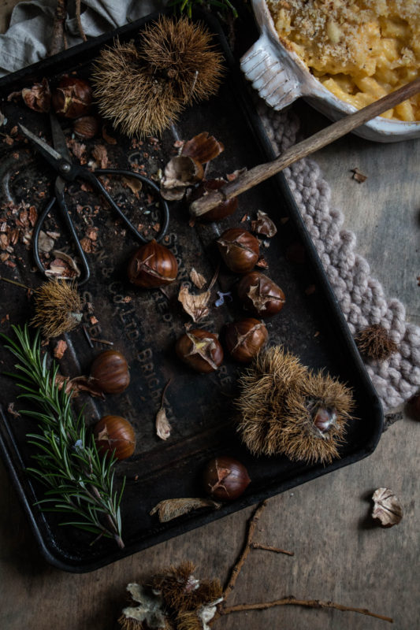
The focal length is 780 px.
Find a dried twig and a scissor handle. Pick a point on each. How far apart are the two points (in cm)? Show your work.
Dried twig: pixel (304, 604), depth ~ 53.3 cm
Scissor handle: pixel (71, 231), depth ~ 51.1 cm
Difference across the image ~ 29.8 cm
Depth difference = 53.3 - 51.1 = 2.2 cm
Distance = sqrt(difference across the image**2 + depth difference**2) = sqrt(29.8**2 + 2.2**2) = 29.9 cm
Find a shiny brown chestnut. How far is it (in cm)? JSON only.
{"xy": [152, 266], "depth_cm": 49.6}
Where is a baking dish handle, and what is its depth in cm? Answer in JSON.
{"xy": [272, 73], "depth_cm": 49.1}
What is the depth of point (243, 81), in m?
0.510
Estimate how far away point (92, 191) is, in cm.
52.0
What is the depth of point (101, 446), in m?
0.499
